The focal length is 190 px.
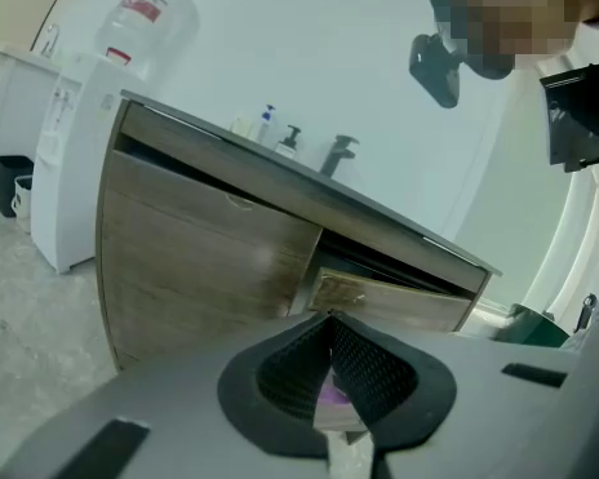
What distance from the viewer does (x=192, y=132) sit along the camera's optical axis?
24.3 cm

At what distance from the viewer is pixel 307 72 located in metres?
0.60

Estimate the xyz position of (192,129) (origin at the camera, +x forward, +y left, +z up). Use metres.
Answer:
(0.242, 0.159, 0.153)

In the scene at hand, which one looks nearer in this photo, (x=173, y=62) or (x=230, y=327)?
(x=230, y=327)

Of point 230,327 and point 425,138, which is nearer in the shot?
point 230,327

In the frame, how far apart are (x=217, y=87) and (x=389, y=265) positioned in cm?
86.3

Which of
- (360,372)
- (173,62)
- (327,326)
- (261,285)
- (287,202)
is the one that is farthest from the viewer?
(173,62)

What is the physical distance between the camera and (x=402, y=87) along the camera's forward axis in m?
0.60

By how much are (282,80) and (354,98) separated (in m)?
0.29

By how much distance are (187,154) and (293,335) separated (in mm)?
284

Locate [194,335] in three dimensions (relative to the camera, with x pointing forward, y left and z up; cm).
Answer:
(35.6, 20.8, -19.0)

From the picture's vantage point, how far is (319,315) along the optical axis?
107mm

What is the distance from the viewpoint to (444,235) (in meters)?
0.80

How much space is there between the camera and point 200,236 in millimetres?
293

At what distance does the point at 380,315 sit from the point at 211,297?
0.29 metres

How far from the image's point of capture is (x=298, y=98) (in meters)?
0.63

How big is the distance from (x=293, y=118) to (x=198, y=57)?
51.4 centimetres

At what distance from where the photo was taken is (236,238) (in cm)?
29.5

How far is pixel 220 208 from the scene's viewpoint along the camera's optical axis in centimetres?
28.0

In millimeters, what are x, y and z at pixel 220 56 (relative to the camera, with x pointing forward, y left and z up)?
(575, 351, 728)

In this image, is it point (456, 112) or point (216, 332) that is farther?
point (456, 112)

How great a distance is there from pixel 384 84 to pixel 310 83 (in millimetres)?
307

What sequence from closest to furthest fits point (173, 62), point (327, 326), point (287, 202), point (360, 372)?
1. point (360, 372)
2. point (327, 326)
3. point (287, 202)
4. point (173, 62)
